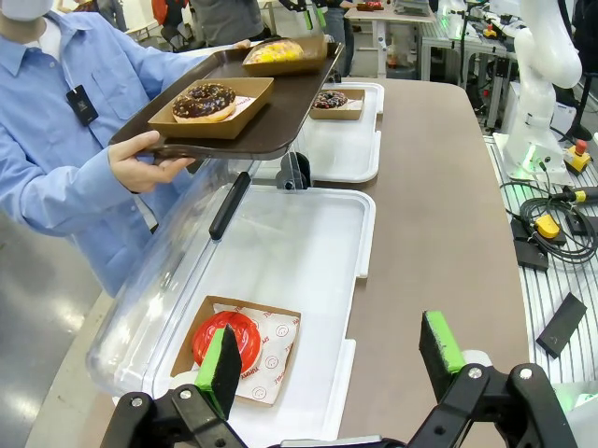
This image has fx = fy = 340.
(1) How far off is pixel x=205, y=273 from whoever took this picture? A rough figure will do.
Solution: 21 inches
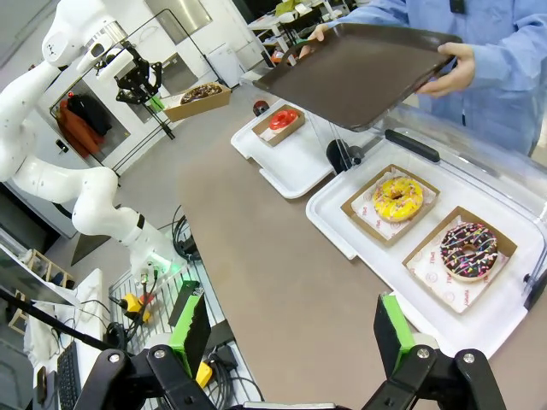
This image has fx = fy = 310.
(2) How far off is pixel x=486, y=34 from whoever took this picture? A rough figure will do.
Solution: 15 inches
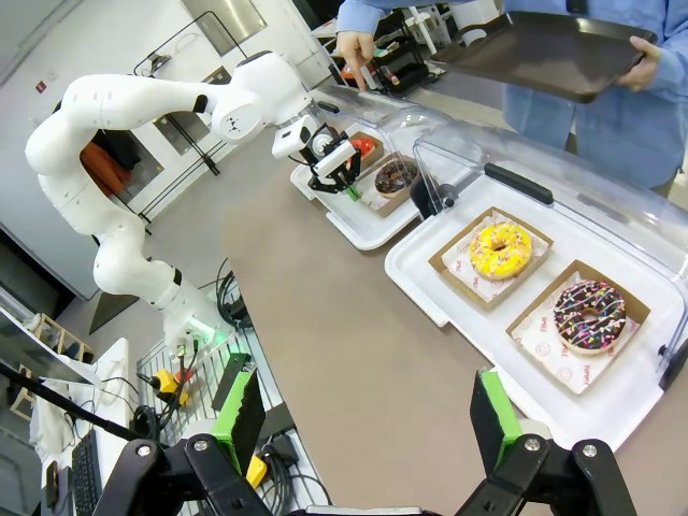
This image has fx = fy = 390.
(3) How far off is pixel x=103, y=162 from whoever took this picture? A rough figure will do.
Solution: 131 inches
